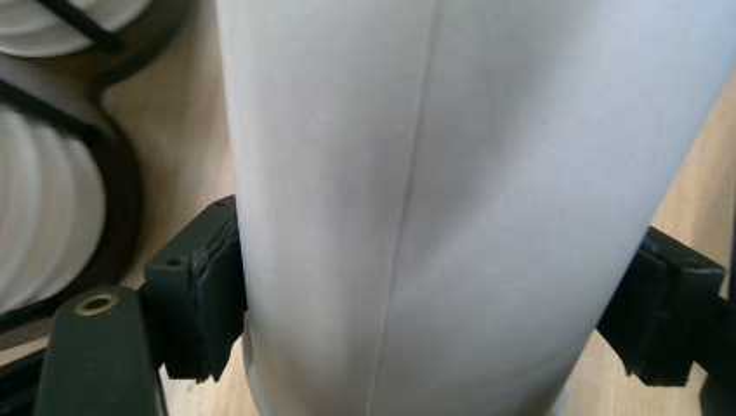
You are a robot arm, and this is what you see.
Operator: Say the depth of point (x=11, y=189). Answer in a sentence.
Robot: Seen from the camera, point (x=11, y=189) lies at a depth of 101 mm.
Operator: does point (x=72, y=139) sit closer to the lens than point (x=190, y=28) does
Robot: yes
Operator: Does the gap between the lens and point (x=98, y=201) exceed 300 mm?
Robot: no
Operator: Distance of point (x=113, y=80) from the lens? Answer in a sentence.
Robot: In this image, the depth of point (x=113, y=80) is roughly 152 mm.
